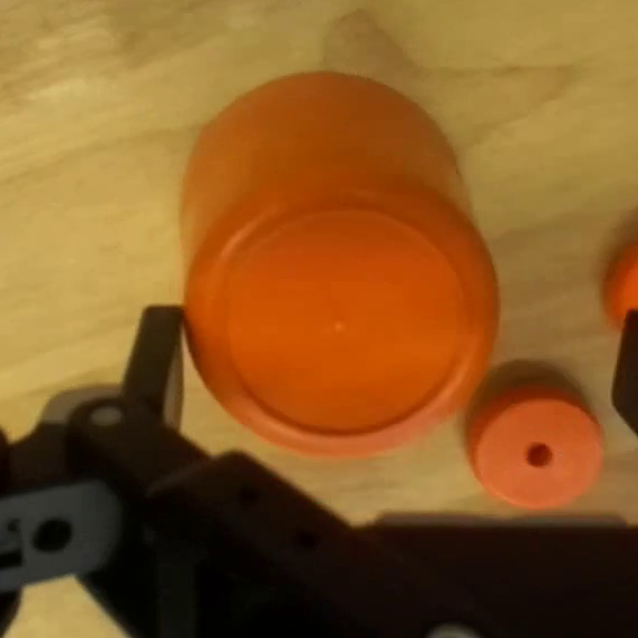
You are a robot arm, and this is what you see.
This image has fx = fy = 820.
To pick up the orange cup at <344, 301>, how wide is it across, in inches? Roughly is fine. 2 inches
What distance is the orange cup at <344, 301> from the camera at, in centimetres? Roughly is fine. 15 centimetres
